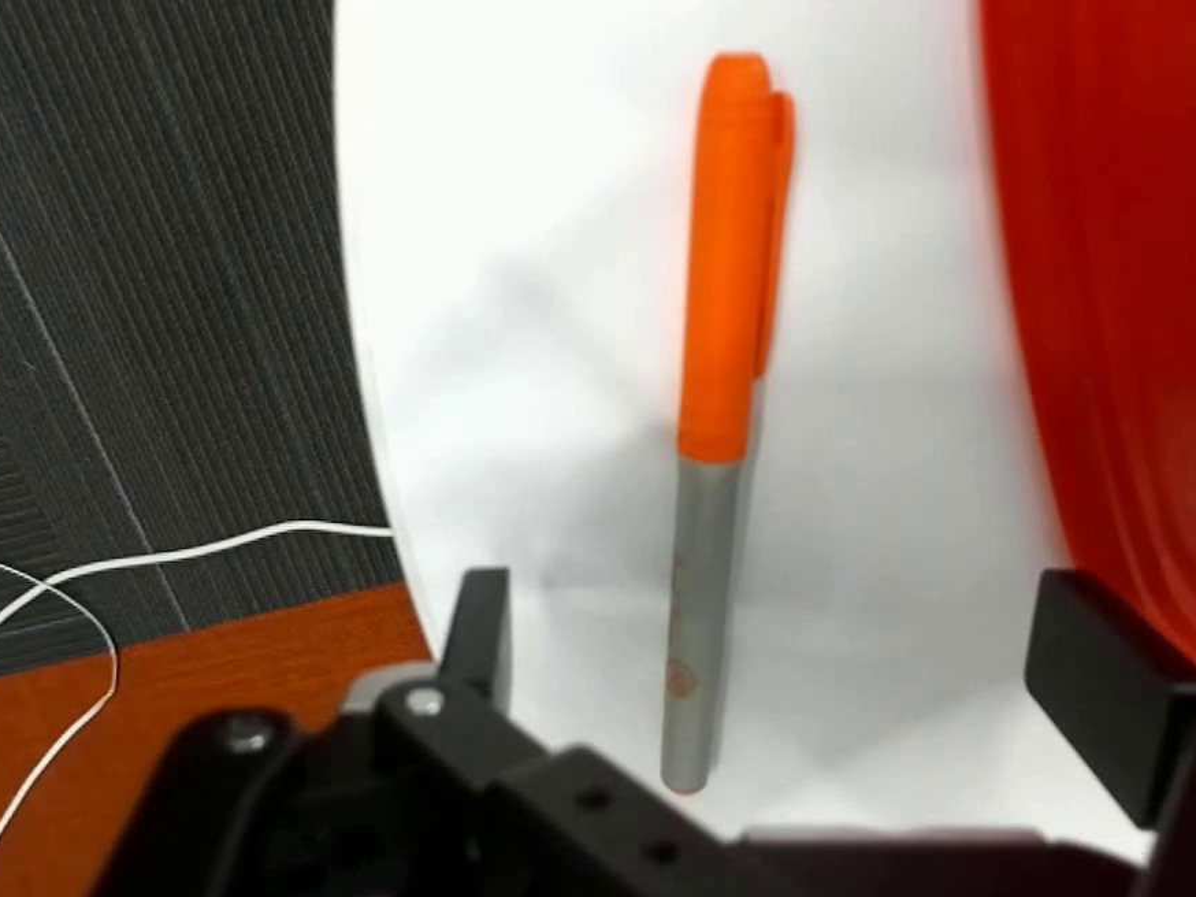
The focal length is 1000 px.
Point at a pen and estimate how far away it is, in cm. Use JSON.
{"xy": [709, 440], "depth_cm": 18.3}
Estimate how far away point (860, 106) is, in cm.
16.5
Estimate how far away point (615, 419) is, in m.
0.188
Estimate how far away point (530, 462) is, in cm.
19.1
